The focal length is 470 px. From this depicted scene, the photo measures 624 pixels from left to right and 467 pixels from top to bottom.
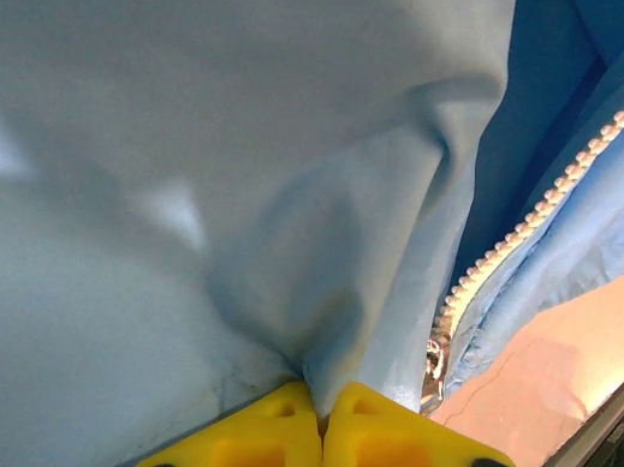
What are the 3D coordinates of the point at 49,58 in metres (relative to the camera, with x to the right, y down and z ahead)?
(-0.037, -0.025, 0.067)

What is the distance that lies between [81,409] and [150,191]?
0.115 ft

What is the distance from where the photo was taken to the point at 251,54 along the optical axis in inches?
3.25

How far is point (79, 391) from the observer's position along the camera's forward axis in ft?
0.23

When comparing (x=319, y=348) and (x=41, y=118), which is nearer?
(x=41, y=118)

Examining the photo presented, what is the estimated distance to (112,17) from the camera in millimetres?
71

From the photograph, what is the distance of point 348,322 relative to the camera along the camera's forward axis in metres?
0.09

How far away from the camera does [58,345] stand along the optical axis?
6.9 centimetres

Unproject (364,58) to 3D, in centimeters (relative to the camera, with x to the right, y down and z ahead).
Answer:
(1.1, -3.5, 9.4)

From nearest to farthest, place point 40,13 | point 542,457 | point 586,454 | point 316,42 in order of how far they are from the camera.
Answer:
point 40,13 → point 316,42 → point 542,457 → point 586,454

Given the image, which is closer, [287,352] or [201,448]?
[201,448]

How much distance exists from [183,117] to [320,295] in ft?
0.13

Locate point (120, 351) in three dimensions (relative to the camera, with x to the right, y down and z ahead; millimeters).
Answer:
(-30, 19, 75)

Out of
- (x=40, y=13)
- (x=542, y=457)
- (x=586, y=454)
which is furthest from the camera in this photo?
(x=586, y=454)

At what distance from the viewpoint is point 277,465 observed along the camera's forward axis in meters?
0.07

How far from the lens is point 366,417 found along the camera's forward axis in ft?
0.25

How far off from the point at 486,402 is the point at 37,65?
0.690 ft

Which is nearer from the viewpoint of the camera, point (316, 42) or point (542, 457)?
point (316, 42)

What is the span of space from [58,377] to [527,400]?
0.800 ft

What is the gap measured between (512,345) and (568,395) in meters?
0.12

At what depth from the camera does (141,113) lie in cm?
7.5

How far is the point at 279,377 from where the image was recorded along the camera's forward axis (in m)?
0.09

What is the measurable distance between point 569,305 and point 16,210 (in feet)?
0.94
